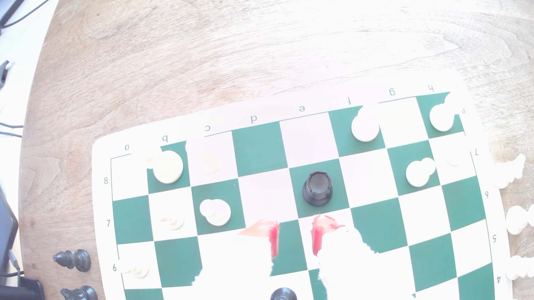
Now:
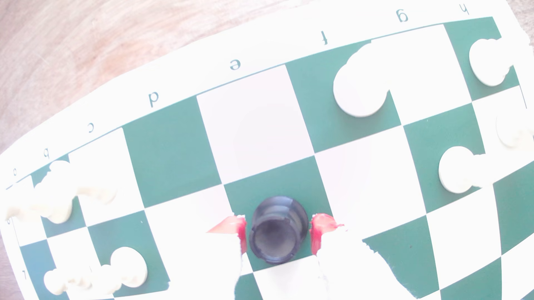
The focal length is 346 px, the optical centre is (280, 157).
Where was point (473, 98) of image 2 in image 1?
[429, 137]
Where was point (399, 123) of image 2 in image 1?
[384, 147]
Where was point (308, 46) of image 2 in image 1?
[340, 104]
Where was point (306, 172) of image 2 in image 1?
[333, 166]
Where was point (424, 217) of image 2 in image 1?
[396, 198]
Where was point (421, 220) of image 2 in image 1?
[395, 199]
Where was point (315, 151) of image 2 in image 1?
[339, 156]
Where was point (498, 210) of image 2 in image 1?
[446, 202]
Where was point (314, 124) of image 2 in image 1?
[340, 143]
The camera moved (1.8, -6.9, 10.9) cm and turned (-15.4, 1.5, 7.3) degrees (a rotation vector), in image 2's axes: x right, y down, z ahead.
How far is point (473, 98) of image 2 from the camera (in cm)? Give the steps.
Same point in image 1: (429, 137)
Lens distortion: too large to triangulate
Depth ≈ 12.7 cm
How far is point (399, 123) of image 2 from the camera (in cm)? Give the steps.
Same point in image 1: (384, 147)
Lens distortion: too large to triangulate
Depth ≈ 12.9 cm
